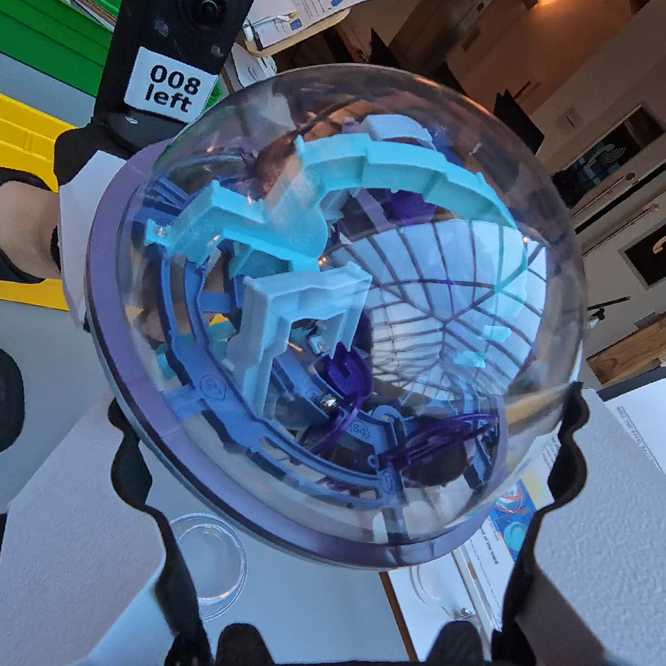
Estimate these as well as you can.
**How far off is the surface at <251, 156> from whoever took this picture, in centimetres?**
Approximately 12.1 centimetres.

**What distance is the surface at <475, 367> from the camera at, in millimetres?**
109 millimetres.

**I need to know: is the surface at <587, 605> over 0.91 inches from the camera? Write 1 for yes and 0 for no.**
1

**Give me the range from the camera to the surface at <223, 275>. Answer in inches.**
About 4.4 inches.

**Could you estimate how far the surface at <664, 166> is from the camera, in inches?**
Roughly 159.3 inches.

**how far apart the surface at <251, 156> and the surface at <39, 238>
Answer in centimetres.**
19.7 centimetres

